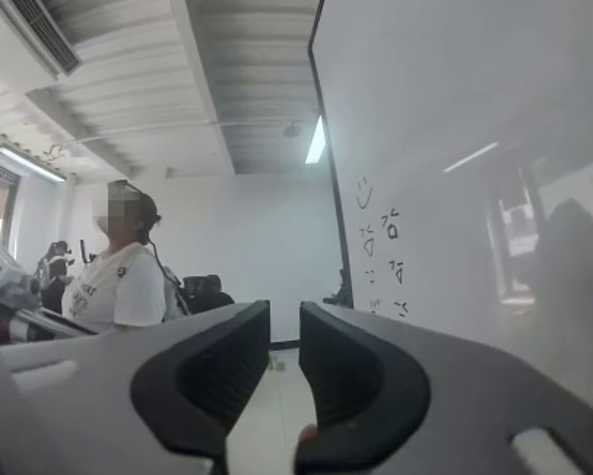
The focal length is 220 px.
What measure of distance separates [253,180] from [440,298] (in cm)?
340.6

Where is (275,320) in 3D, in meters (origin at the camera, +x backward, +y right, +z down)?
(-3.114, -0.292, 1.187)

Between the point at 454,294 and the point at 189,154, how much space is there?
340.5 cm

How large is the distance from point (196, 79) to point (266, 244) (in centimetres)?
230.5

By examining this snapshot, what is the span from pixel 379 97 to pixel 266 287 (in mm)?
3114

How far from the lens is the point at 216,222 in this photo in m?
3.160

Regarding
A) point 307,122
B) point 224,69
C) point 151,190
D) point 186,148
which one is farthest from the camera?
point 151,190

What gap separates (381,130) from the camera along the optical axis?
19.7cm

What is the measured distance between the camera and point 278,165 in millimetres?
3508

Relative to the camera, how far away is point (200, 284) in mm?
1928

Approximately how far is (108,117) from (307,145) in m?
2.566

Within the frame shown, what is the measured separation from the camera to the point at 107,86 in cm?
134.4

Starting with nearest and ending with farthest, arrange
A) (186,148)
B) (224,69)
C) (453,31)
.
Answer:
1. (453,31)
2. (224,69)
3. (186,148)

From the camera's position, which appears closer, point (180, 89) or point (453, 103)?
point (453, 103)

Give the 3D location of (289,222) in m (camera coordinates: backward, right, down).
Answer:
(-3.292, -0.097, -0.215)

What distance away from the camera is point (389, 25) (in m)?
0.138

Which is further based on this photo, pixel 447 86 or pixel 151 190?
pixel 151 190

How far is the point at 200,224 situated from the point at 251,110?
184.3 cm

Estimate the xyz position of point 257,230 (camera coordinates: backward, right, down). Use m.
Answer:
(-3.221, -0.567, -0.100)

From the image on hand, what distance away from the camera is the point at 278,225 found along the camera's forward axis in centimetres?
326.5

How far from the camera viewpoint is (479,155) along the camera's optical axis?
3.98 inches

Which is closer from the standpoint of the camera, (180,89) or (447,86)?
(447,86)

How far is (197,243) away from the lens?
3.079m
